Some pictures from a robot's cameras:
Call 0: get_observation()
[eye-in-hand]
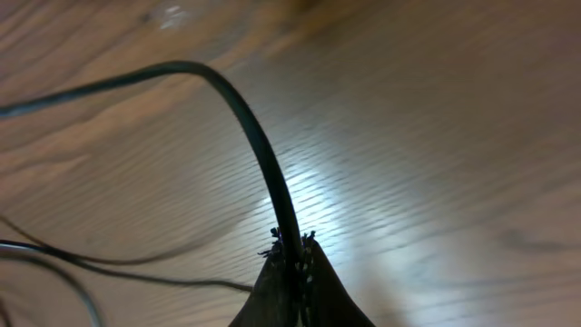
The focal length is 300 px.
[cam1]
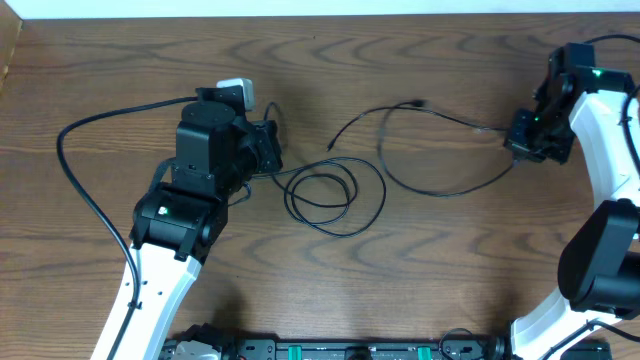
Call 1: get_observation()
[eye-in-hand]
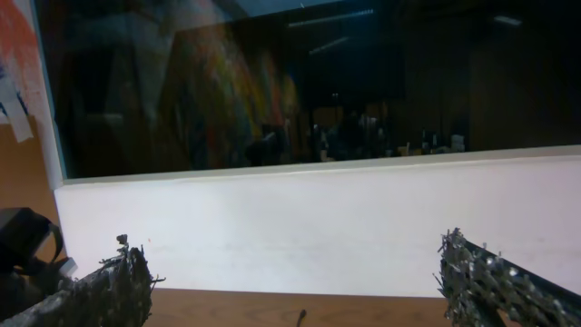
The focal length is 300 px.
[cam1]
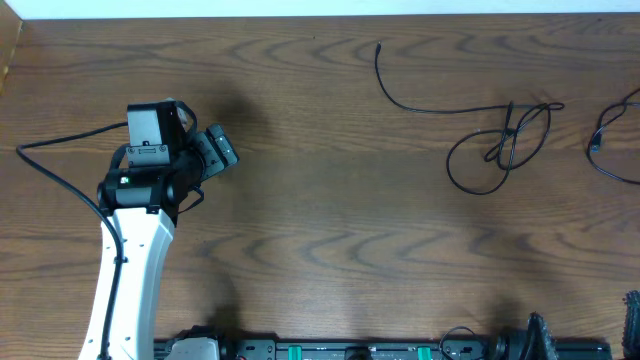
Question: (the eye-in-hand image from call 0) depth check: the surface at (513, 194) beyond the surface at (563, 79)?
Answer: yes

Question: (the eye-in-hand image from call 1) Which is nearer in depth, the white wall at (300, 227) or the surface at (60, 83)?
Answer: the white wall at (300, 227)

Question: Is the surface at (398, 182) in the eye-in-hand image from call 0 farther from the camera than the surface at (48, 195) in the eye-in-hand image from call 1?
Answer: no

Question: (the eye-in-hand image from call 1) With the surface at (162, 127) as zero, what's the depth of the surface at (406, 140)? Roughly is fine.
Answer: approximately -168 millimeters

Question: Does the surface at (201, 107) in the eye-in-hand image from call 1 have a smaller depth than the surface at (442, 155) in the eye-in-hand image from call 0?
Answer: no

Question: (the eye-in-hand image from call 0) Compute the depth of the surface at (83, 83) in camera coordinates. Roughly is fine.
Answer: approximately 183 millimeters

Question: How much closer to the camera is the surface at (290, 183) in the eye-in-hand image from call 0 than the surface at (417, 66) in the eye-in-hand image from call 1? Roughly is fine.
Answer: 588 millimeters

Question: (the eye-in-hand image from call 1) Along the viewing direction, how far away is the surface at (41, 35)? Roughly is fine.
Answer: approximately 1034 millimeters

